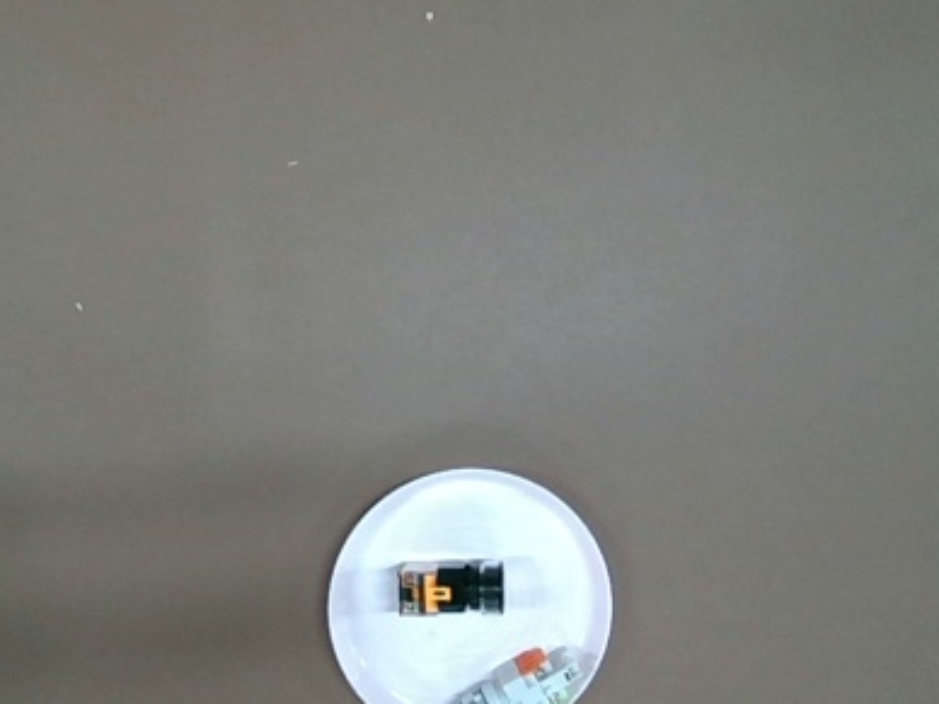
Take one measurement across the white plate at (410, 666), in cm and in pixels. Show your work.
True span ≈ 18.5 cm
Edges: (330, 608), (611, 608)
Apparent span = 611 − 330 = 281 px
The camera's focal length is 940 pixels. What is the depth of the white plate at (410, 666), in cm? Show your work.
Depth = focal length × true span ÷ apparent span = 940 × 18.5 ÷ 281 = 61.9 cm
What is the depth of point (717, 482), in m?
0.62
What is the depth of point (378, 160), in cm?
61.1
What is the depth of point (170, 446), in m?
0.62
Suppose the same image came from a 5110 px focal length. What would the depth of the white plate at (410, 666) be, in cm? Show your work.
Depth = focal length × true span ÷ apparent span = 5110 × 18.5 ÷ 281 = 336.4 cm
